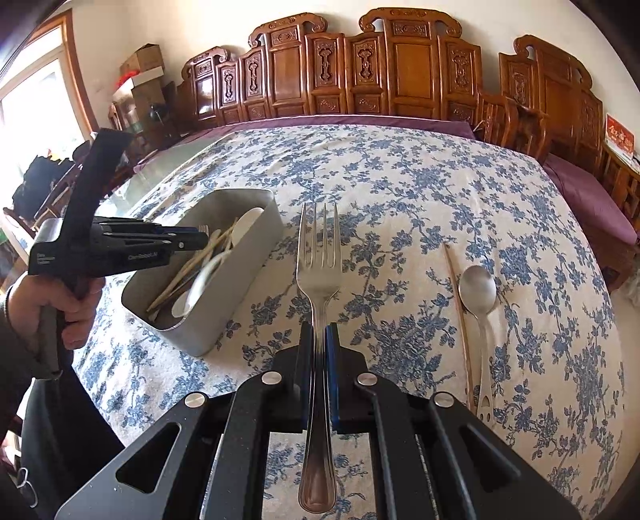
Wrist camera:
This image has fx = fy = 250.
Find which of the spot at (x=322, y=278) and the spot at (x=172, y=321) lies farther from the camera.
Options: the spot at (x=322, y=278) | the spot at (x=172, y=321)
the spot at (x=172, y=321)
Which has the larger distance to the camera, the spot at (x=528, y=295) or the spot at (x=144, y=303)?
Options: the spot at (x=144, y=303) | the spot at (x=528, y=295)
the spot at (x=144, y=303)
how far is the spot at (x=144, y=303) from the spot at (x=125, y=290) in real life
Options: 2.1 inches | 3.5 inches | 0.7 inches | 1.3 inches
1.3 inches
At what distance from the camera does the spot at (x=404, y=175) appear?
Options: 4.5 inches | 8.2 inches | 2.4 inches | 15.0 inches
15.0 inches
Roughly how far is the spot at (x=323, y=158) from the spot at (x=404, y=175) in the actual scene?
Options: 3.5 inches | 23.9 inches | 6.7 inches | 12.7 inches
6.7 inches
From the camera, how far is the spot at (x=125, y=290)?
Options: 8.5 inches | 13.8 inches
8.5 inches
how far the spot at (x=172, y=321) from the spot at (x=322, y=278)
Options: 8.0 inches | 5.6 inches | 2.7 inches | 3.9 inches
8.0 inches
How much distance separates the camera from the spot at (x=323, y=158)?
Options: 33.9 inches | 18.1 inches
18.1 inches
